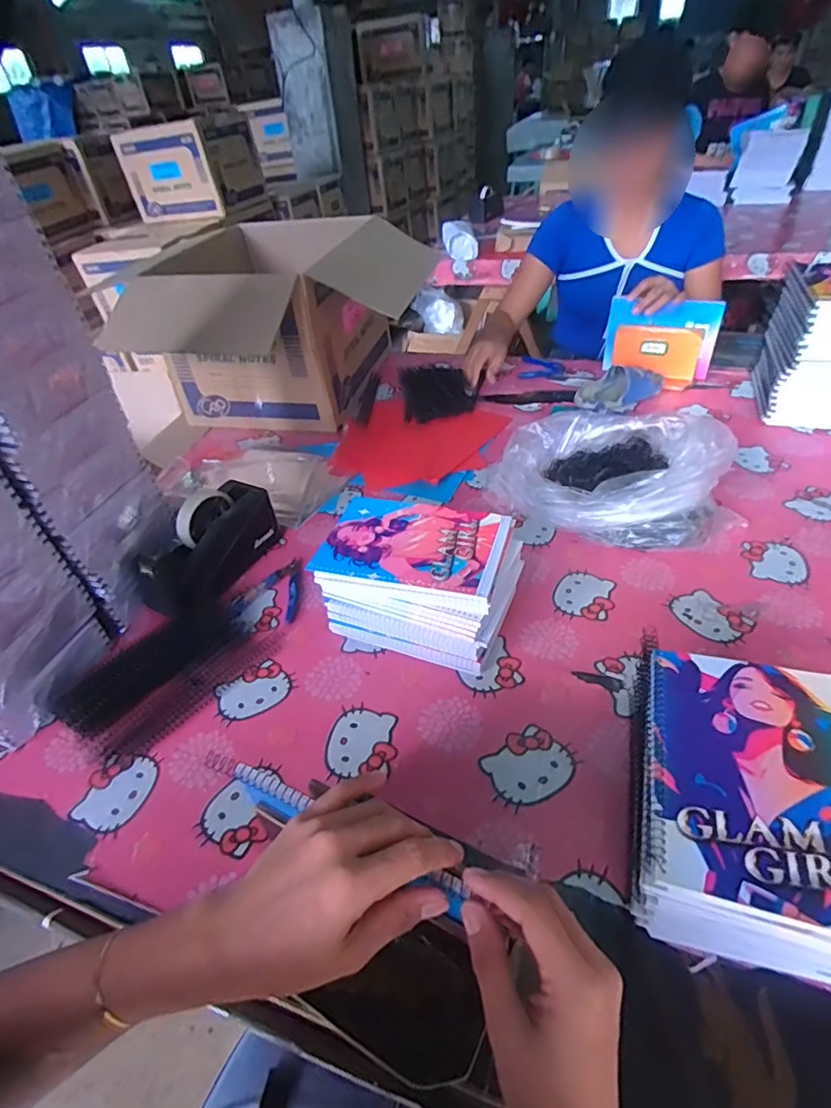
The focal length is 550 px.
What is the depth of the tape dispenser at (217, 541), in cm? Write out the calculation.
Opposite edges: (147, 606), (264, 489)
Real size ≈ 22.4 cm
Size in the image = √((264 - 147)² + (606 - 489)²) = 165 px
Distance from the camera = focal length · real size / size in the image = 550 · 22.4 / 165 = 74.7 cm
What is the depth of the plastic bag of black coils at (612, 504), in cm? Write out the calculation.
Opposite edges: (481, 473), (727, 471)
Real size ≈ 35.4 cm
Size in the image = √((727 - 481)² + (473 - 471)²) = 246 px
Distance from the camera = focal length · real size / size in the image = 550 · 35.4 / 246 = 79.1 cm
